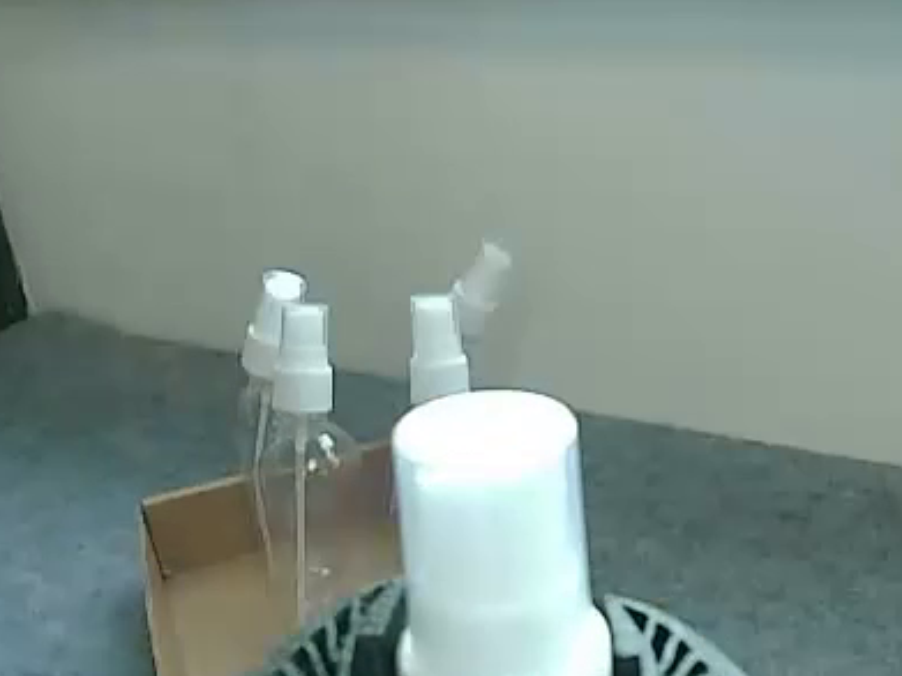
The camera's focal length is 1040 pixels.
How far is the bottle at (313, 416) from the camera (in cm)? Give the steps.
Physical size ≈ 12.2 cm
Edges: (295, 600), (325, 308)
Apparent size = √((325 − 295)² + (600 − 308)²) = 294 px
Distance from the camera = focal length × physical size / apparent size = 1040 × 12.2 / 294 = 43.2 cm
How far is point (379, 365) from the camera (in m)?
0.661
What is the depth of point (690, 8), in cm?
47.5
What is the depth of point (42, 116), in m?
0.692
